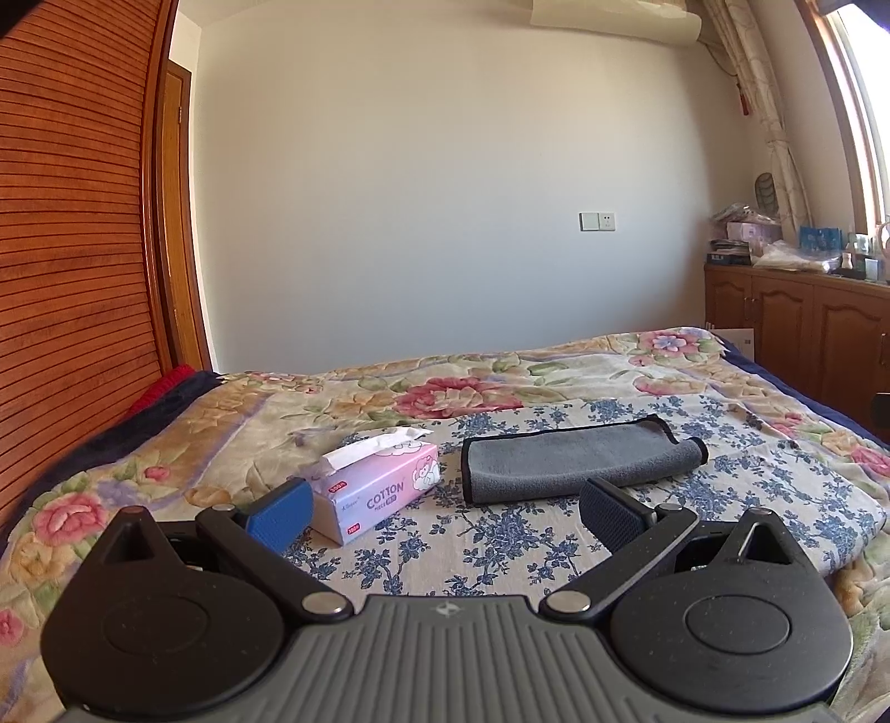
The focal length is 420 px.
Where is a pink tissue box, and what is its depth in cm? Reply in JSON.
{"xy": [369, 490], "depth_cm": 40.4}
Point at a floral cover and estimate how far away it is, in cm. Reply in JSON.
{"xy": [257, 427], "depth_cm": 74.6}
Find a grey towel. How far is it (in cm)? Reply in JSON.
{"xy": [542, 470], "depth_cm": 47.9}
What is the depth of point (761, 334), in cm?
136.5
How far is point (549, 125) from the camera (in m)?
1.594
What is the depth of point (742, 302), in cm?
147.2
